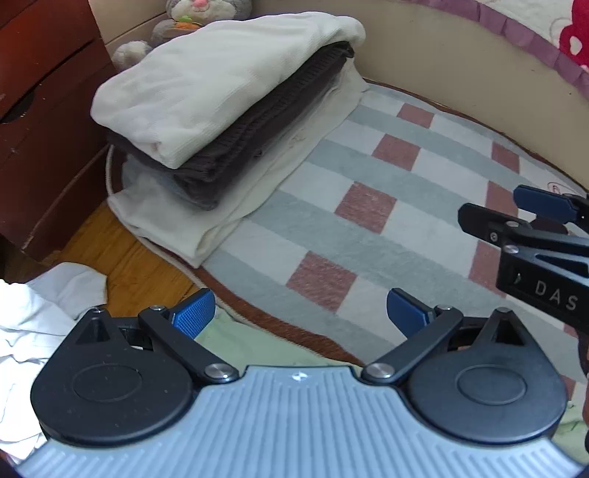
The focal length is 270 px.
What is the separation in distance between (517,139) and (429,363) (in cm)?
64.4

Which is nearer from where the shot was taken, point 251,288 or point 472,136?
point 251,288

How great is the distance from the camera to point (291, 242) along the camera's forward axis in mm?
317

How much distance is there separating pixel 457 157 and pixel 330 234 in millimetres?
274

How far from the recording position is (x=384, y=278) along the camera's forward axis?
283 millimetres

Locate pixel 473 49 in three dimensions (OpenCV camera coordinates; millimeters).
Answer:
(357, -402, 361)

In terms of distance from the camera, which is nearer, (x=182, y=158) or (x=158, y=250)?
(x=182, y=158)

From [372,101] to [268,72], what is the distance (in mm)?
278

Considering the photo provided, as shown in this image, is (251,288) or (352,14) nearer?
(251,288)

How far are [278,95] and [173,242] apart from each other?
8.55 inches

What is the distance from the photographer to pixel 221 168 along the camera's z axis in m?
0.250

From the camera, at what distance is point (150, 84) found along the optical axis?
247 millimetres

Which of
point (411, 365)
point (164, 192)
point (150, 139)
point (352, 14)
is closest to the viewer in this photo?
point (411, 365)

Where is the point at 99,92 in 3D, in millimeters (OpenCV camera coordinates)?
(-265, -203, 246)

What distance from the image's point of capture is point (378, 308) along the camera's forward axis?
10.76 inches

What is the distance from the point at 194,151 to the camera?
235mm

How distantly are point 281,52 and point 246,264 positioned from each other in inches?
10.15

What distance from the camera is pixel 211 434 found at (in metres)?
0.043

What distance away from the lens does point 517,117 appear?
0.399m

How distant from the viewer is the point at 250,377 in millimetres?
63

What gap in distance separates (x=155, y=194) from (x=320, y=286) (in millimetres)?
240

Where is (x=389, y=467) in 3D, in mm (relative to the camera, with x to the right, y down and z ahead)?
(16, 40, 35)

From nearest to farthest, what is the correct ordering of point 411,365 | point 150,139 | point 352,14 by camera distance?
point 411,365, point 150,139, point 352,14
